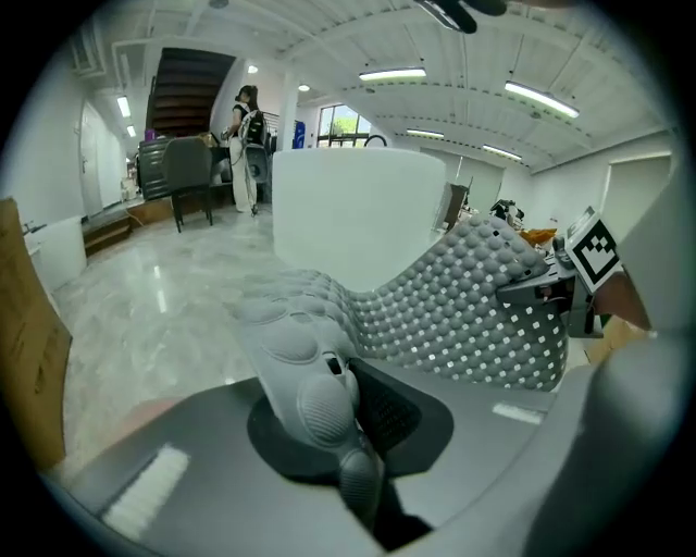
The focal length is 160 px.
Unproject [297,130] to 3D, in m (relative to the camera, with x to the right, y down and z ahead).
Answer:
(-0.248, -0.738, 0.636)

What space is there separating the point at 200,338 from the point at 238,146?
2.076 metres

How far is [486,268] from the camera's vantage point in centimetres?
22.9

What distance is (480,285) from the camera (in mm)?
237

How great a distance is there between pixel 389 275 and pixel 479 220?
1.196 ft

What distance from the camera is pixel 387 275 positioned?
58.8 cm

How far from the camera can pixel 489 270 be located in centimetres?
22.5

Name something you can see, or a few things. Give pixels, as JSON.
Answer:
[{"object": "white bathtub", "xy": [349, 207]}]

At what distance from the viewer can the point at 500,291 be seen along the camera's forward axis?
0.678 ft

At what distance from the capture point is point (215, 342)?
407 millimetres

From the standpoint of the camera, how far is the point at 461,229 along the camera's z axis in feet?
0.871

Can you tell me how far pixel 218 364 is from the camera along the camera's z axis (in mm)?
352

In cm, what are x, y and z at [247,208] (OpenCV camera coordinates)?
(-125.5, -87.9, 179.7)
